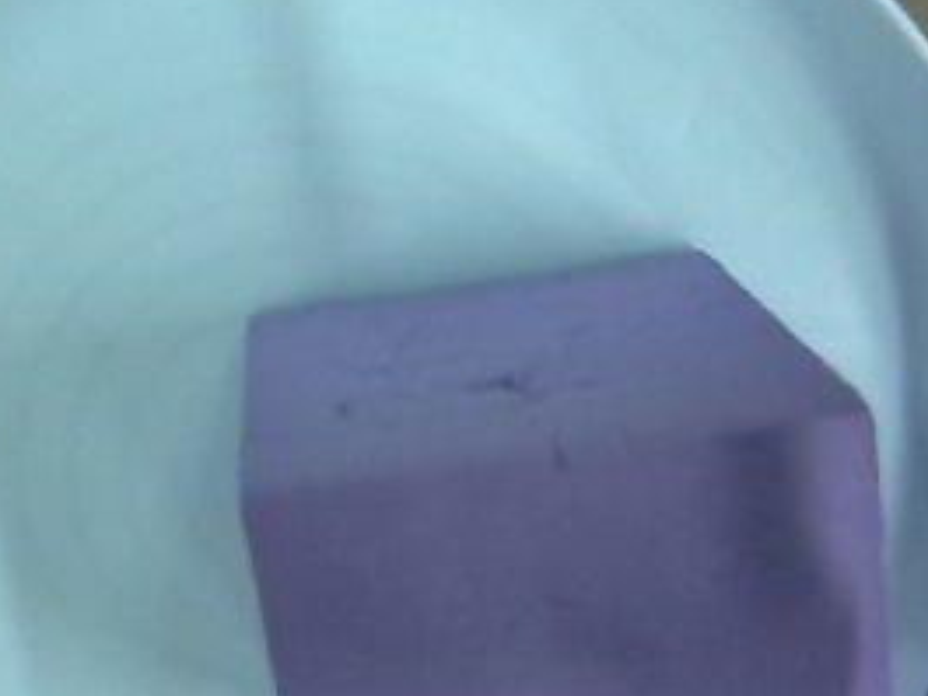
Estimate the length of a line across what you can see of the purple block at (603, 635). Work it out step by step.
True size ≈ 5.6 cm
Endpoints: (276, 666), (883, 610)
Apparent size = √((883 − 276)² + (666 − 610)²) = 610 px
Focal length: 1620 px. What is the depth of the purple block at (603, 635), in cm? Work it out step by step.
Depth = focal length × true size / apparent size = 1620 × 5.6 / 610 = 14.9 cm
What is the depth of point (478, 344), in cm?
18.1
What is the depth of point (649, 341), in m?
0.17
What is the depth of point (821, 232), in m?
0.20
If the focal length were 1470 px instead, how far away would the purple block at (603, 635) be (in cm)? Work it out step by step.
Depth = focal length × true size / apparent size = 1470 × 5.6 / 610 = 13.5 cm
